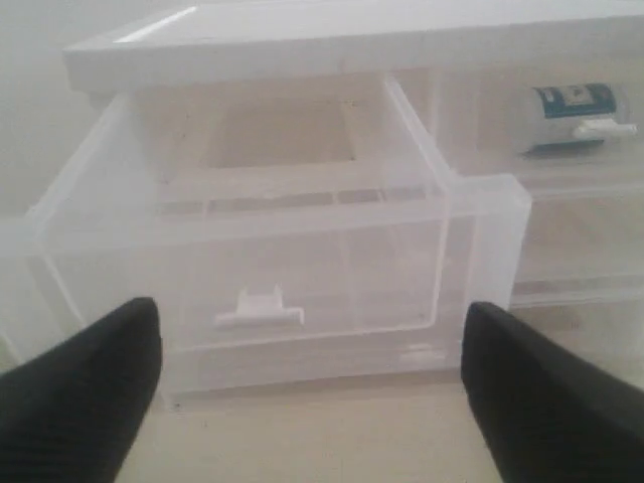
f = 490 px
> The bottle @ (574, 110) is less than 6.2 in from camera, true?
no
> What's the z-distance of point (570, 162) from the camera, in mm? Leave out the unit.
289
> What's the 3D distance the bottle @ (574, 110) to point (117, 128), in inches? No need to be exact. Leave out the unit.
10
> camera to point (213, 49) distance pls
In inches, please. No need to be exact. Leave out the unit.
9
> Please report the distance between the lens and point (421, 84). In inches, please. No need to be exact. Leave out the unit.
10
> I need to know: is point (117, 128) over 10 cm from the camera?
yes
